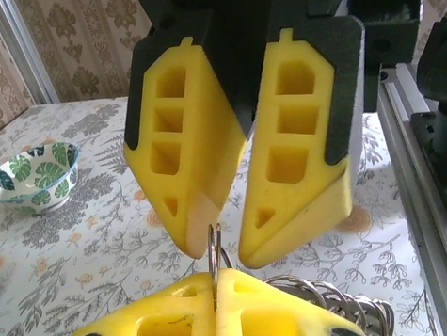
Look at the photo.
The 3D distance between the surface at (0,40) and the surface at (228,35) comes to 800 millimetres.
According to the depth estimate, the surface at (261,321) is 73 millimetres from the camera.
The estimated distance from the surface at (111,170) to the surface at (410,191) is 384 millimetres.
